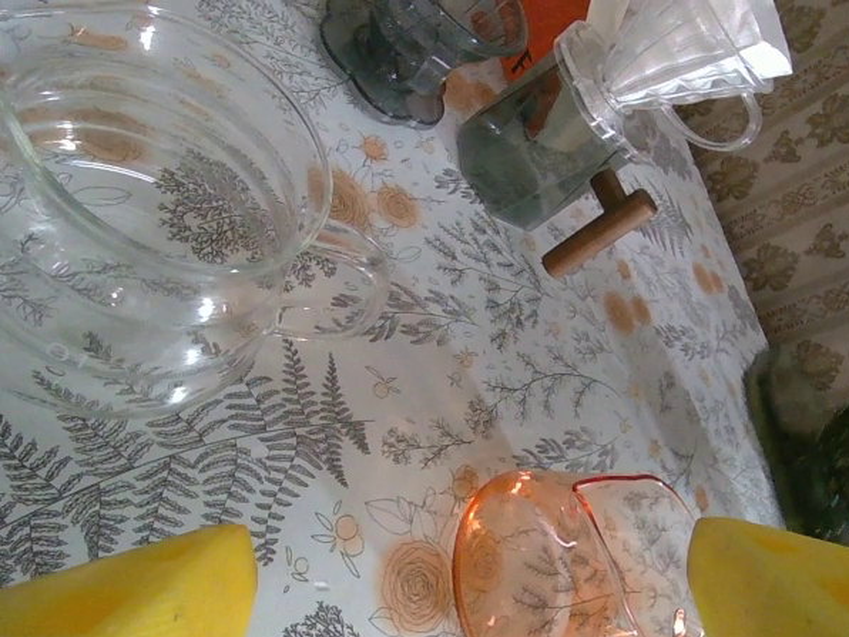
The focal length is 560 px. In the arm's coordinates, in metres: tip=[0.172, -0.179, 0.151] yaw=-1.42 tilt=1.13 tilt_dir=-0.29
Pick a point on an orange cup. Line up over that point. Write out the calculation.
Orange cup: at (570, 577)
Spot straight below the gripper: (193, 596)
Error right in the image ≈ 0.198 m
Error up in the image ≈ 0.017 m
Image right, in the arm's axes = (cos(yaw), sin(yaw)) = (cos(-1.42), sin(-1.42)) = (0.150, -0.989)
Image up, in the arm's axes = (-sin(yaw), cos(yaw)) = (0.989, 0.150)
Move = error right × image right + error up × image up = 0.198 × (0.150, -0.989) + 0.017 × (0.989, 0.150) = (0.047, -0.193) m
Target = tip + move = (0.172, -0.179) + (0.047, -0.193) = (0.219, -0.372) m
Distance to move = √(0.047² + (-0.193)²) = 0.199 m
Lined up before the move (within 0.02 m)? 0.199 ≥ 0.02, so no
